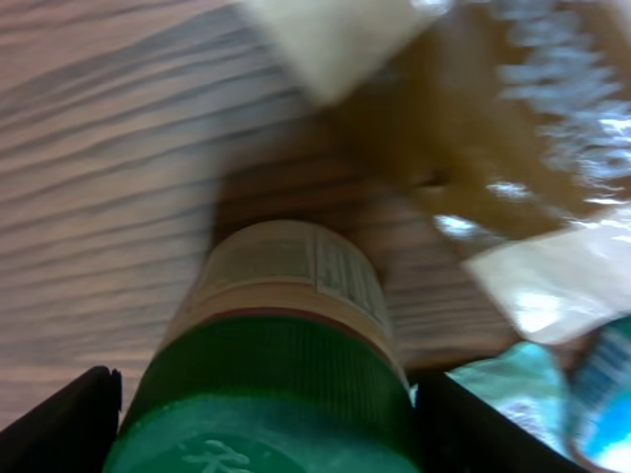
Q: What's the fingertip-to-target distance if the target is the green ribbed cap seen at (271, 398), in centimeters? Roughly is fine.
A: 3 cm
